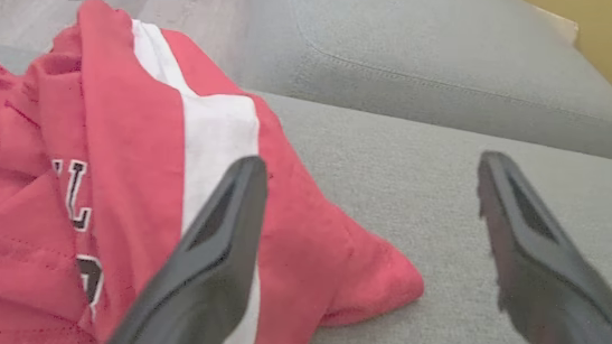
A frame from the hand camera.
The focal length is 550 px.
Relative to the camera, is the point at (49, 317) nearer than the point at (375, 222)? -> Yes.
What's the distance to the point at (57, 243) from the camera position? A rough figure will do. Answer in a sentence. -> The depth at the point at (57, 243) is 19cm.
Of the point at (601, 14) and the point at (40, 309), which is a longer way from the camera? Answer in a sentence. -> Of the point at (601, 14) and the point at (40, 309), the more remote from the camera is the point at (601, 14).
